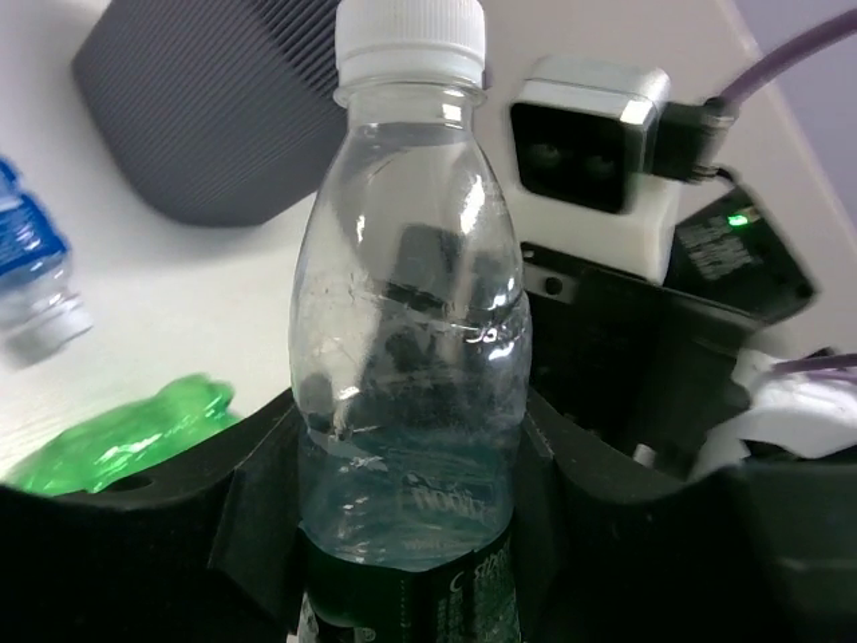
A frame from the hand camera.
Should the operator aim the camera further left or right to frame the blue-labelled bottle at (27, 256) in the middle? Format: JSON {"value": "left"}
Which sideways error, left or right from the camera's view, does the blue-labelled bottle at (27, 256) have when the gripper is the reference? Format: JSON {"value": "left"}
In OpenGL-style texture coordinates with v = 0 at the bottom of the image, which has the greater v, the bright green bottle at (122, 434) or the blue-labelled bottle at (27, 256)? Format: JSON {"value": "the blue-labelled bottle"}
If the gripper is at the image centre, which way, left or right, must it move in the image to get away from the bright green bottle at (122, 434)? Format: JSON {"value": "right"}
